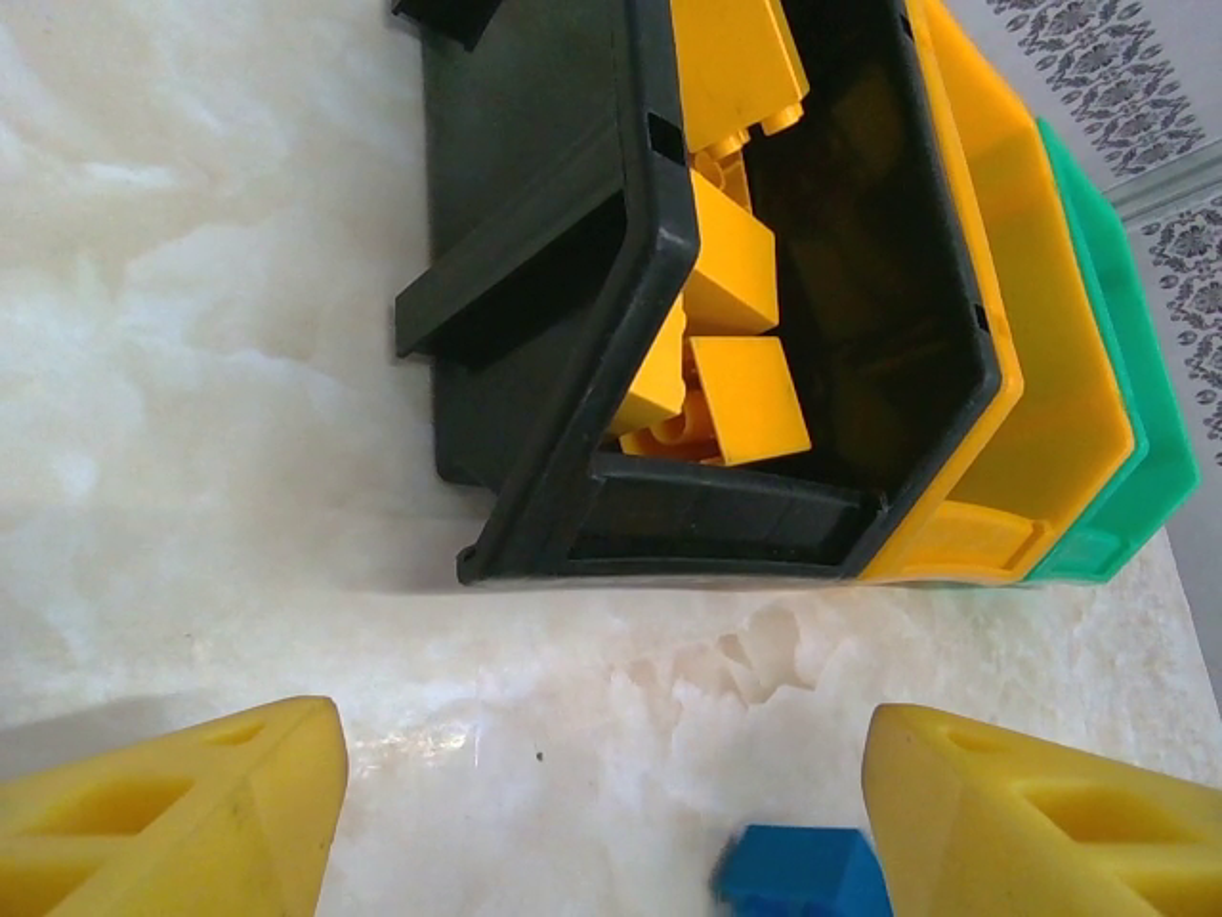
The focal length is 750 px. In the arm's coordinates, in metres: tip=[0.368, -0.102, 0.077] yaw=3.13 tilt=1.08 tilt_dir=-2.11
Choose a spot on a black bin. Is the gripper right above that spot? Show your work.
Black bin: at (566, 243)
Going straight down, the gripper lands at: (369, 752)
Error right in the picture ~ -0.008 m (measured parallel to the ground, though from here the point appears right of the landing spot)
Error up in the picture ~ 0.073 m
Picture right, in the arm's axes = (cos(yaw), sin(yaw)) = (cos(3.13), sin(3.13)) = (-1.000, 0.012)
Picture up, in the arm's axes = (-sin(yaw), cos(yaw)) = (-0.012, -1.000)
Move = error right * picture right + error up * picture up = -0.008 * (-1.000, 0.012) + 0.073 * (-0.012, -1.000) = (0.007, -0.073) m
Target = tip + move = (0.368, -0.102) + (0.007, -0.073) = (0.375, -0.175) m
Distance to move = sqrt(0.007**2 + (-0.073)**2) = 0.073 m
Lined up (within 0.02 m)? 0.073 >= 0.02, so no
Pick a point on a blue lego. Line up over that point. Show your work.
Blue lego: at (783, 870)
Going straight down, the gripper lands at: (369, 752)
Error right in the picture ~ 0.099 m
Error up in the picture ~ -0.024 m
Picture right, in the arm's axes = (cos(yaw), sin(yaw)) = (cos(3.13), sin(3.13)) = (-1.000, 0.012)
Picture up, in the arm's axes = (-sin(yaw), cos(yaw)) = (-0.012, -1.000)
Move = error right * picture right + error up * picture up = 0.099 * (-1.000, 0.012) + (-0.024) * (-0.012, -1.000) = (-0.099, 0.025) m
Target = tip + move = (0.368, -0.102) + (-0.099, 0.025) = (0.269, -0.077) m
Distance to move = sqrt((-0.099)**2 + 0.025**2) = 0.102 m
Already lined up (within 0.02 m)? 0.102 >= 0.02, so no
